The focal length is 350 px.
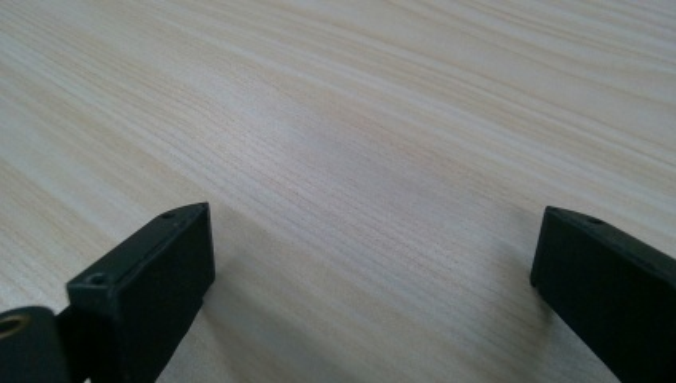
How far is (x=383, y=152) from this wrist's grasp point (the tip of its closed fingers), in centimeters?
2.2

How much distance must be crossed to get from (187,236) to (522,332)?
0.089 meters

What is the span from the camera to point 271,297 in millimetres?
98

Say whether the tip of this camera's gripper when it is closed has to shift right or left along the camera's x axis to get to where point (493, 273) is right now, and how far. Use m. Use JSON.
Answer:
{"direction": "right", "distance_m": 0.037}

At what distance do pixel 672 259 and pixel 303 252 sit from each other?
82mm

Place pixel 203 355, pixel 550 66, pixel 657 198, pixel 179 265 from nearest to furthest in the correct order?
1. pixel 179 265
2. pixel 203 355
3. pixel 657 198
4. pixel 550 66

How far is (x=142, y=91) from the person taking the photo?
131 mm

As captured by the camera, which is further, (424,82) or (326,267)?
(424,82)

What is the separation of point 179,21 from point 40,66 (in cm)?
5.6

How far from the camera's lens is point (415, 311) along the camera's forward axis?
9.6 centimetres

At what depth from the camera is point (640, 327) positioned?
0.062m

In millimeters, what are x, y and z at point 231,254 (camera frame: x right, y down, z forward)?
(-31, 19, 103)

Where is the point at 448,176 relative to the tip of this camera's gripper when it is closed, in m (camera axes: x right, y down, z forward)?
(0.028, -0.011, 0.003)

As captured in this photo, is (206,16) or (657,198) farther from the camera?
(206,16)

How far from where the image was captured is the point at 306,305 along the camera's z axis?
97 mm

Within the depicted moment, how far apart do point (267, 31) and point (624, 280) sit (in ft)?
0.475

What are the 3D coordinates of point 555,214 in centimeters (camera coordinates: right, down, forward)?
(5.1, 0.5, 8.0)

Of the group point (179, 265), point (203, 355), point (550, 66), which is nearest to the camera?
point (179, 265)

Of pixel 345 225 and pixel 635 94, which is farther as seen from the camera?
pixel 635 94

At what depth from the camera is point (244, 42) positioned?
0.144 metres

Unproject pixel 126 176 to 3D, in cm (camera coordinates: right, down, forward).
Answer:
(-7.0, -0.5, 11.4)

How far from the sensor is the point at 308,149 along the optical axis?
0.393 ft

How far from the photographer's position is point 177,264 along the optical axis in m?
0.065

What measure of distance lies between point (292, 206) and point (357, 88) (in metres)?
0.054

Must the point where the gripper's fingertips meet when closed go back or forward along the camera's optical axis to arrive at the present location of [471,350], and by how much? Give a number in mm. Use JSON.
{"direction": "back", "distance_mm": 21}

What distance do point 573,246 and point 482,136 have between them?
0.187ft

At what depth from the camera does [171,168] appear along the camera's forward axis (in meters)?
0.116
